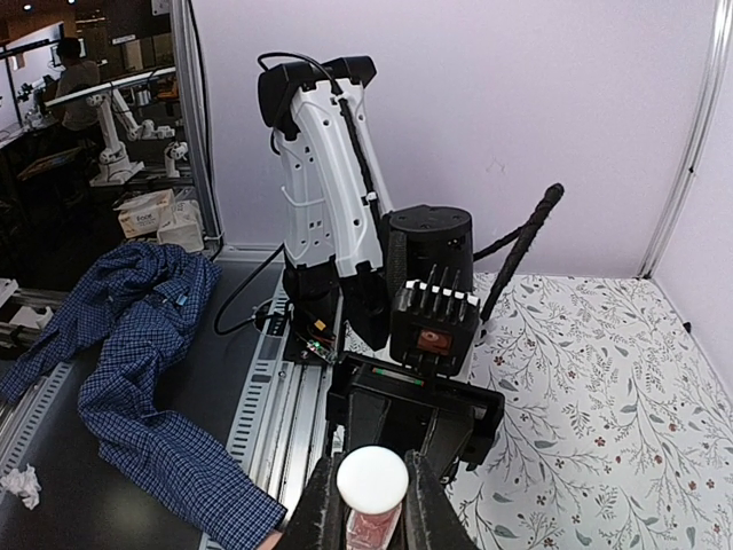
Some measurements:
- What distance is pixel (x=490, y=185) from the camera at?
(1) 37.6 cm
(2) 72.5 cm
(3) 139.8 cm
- 2
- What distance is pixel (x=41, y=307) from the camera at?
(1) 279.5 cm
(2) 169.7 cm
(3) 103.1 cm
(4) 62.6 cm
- 4
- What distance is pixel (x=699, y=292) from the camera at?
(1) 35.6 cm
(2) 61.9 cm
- 2
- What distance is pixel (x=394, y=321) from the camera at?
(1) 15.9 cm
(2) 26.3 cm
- 1
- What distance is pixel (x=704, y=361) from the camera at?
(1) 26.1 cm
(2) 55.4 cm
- 2
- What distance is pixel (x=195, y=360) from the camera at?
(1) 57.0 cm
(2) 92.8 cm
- 1
